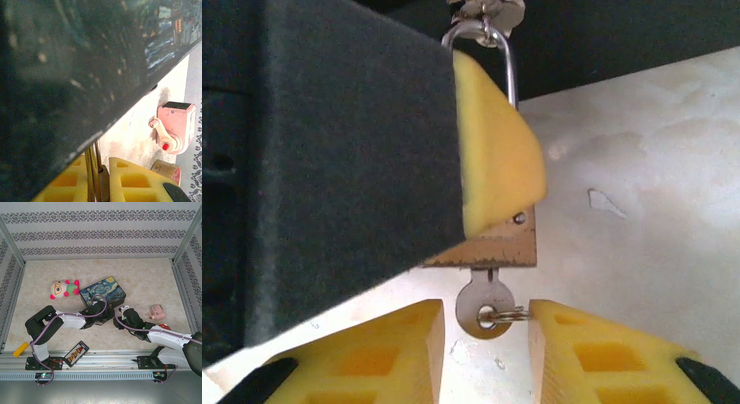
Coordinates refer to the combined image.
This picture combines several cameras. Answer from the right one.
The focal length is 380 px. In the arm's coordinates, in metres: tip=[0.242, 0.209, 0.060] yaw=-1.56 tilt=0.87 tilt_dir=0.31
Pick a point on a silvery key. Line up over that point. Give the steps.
Silvery key: at (482, 305)
Going straight down, the gripper lands at: (495, 319)
Error right in the image ≈ -0.003 m
Error up in the image ≈ 0.004 m
Image right, in the arm's axes = (cos(yaw), sin(yaw)) = (cos(-1.56), sin(-1.56)) = (0.011, -1.000)
Image up, in the arm's axes = (-sin(yaw), cos(yaw)) = (1.000, 0.011)
Move = error right × image right + error up × image up = -0.003 × (0.011, -1.000) + 0.004 × (1.000, 0.011) = (0.004, 0.003) m
New position = tip + move = (0.242, 0.209) + (0.004, 0.003) = (0.246, 0.212) m
Distance to move = √(0.004² + 0.003²) = 0.005 m
Lined up to begin with (within 0.02 m)? 0.005 < 0.02, so yes
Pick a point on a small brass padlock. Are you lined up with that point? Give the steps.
Small brass padlock: at (499, 243)
Going straight down, the gripper lands at: (495, 319)
Error right in the image ≈ 0.003 m
Error up in the image ≈ 0.019 m
Image right, in the arm's axes = (cos(yaw), sin(yaw)) = (cos(-1.56), sin(-1.56)) = (0.011, -1.000)
Image up, in the arm's axes = (-sin(yaw), cos(yaw)) = (1.000, 0.011)
Move = error right × image right + error up × image up = 0.003 × (0.011, -1.000) + 0.019 × (1.000, 0.011) = (0.019, -0.003) m
New position = tip + move = (0.242, 0.209) + (0.019, -0.003) = (0.261, 0.206) m
Distance to move = √(0.019² + (-0.003)²) = 0.019 m
Lined up (within 0.02 m)? 0.019 < 0.02, so yes
